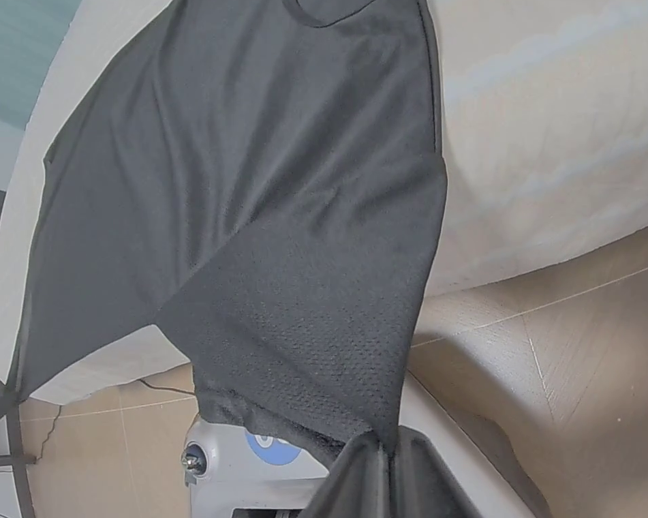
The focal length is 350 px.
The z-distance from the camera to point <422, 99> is 175 mm.
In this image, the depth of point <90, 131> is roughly 438 mm.
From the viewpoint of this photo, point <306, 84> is 219 mm away.
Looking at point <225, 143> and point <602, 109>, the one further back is point <225, 143>.
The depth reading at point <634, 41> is 121 mm.
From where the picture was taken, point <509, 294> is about 513 mm away.
